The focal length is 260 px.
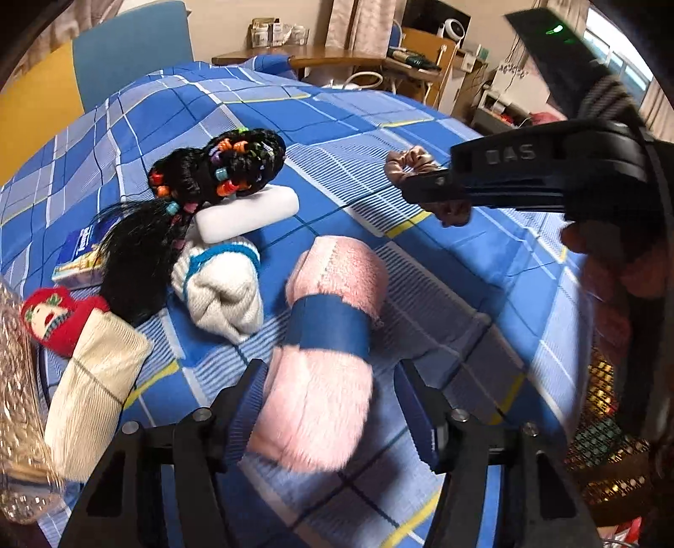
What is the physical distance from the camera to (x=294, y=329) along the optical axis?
119mm

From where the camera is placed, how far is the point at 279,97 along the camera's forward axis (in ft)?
1.077

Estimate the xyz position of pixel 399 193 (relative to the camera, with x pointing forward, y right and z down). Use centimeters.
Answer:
(23.9, 6.9, -10.1)

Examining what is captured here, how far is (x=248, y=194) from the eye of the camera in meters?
0.125

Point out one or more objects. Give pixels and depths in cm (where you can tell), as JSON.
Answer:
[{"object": "scrunchie", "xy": [410, 160], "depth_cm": 16.5}, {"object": "red doll", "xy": [54, 316]}, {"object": "pink fluffy roll", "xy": [332, 274], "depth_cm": 13.3}, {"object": "black beaded hairpiece", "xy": [219, 169], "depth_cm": 11.2}, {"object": "blue plaid cover", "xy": [378, 110], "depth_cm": 36.5}, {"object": "beige cloth", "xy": [92, 392]}]

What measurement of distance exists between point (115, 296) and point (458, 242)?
10.67 inches

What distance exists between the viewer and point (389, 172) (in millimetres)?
171

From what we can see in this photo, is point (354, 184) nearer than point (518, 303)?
No

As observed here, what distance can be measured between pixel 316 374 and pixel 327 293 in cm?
4.0

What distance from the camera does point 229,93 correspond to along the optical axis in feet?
0.961

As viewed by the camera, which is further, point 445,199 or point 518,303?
point 518,303

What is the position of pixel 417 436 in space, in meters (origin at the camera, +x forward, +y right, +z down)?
(0.078, 0.031, 0.050)

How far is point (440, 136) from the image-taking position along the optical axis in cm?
34.3

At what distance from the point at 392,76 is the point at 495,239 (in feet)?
5.187

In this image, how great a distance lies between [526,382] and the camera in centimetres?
14.4

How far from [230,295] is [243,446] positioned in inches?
2.66

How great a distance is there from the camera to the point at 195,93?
274 millimetres
